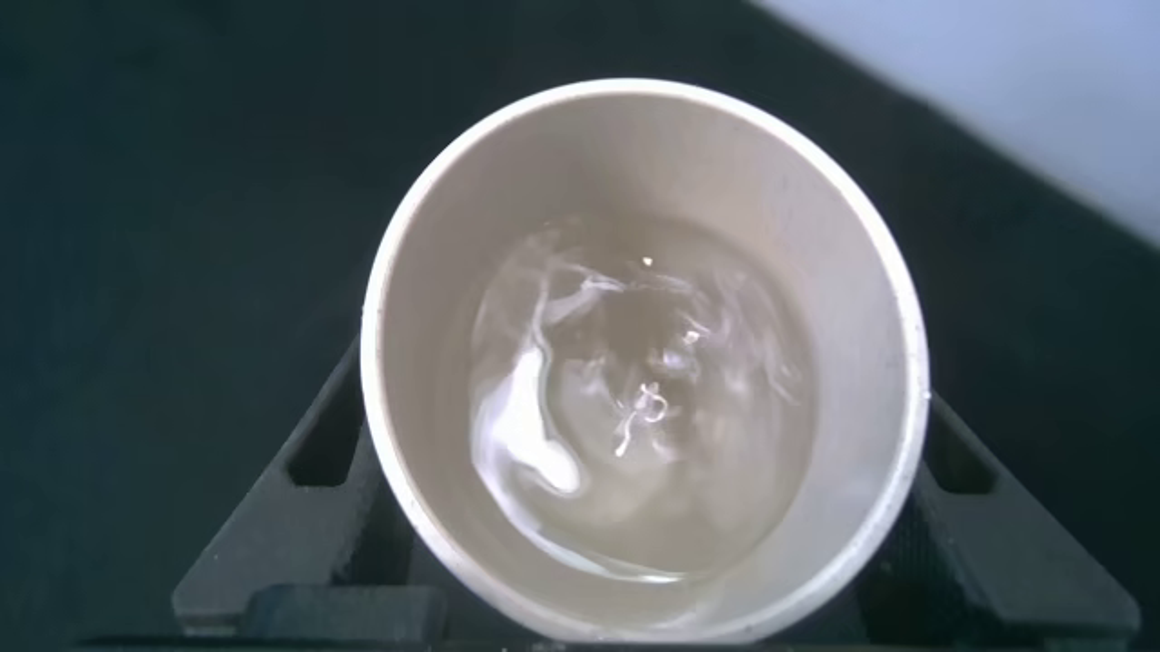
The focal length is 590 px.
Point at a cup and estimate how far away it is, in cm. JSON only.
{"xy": [609, 145], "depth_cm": 9.7}
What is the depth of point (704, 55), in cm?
32.0
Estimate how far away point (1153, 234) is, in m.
0.283
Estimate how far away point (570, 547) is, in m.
0.107
